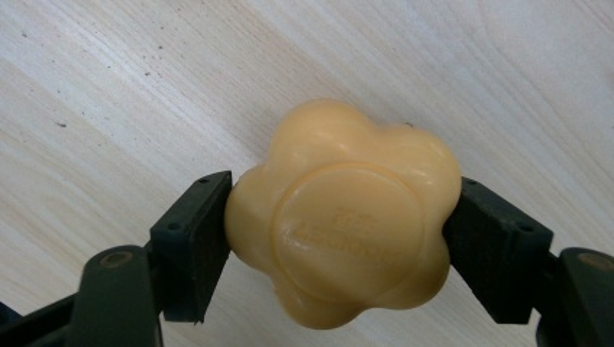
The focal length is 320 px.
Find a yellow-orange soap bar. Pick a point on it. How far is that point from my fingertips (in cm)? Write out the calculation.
Where the fingertips would meet: at (331, 191), depth ≈ 11.2 cm
Yellow-orange soap bar: at (345, 213), depth ≈ 7.3 cm
Ahead = object depth − fingertip depth = 7.3 − 11.2 = -3.9 cm
Right of the fingertips ≈ 0.0 cm
Down from the fingertips ≈ 0.3 cm
Straight-line distance = √(ahead² + right² + down²) = √((-3.9)² + 0.0² + 0.3²) = 3.9 cm
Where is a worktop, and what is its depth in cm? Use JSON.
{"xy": [131, 87], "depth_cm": 13.2}
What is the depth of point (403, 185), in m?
0.073
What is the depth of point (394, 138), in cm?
7.7
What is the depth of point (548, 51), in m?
0.121
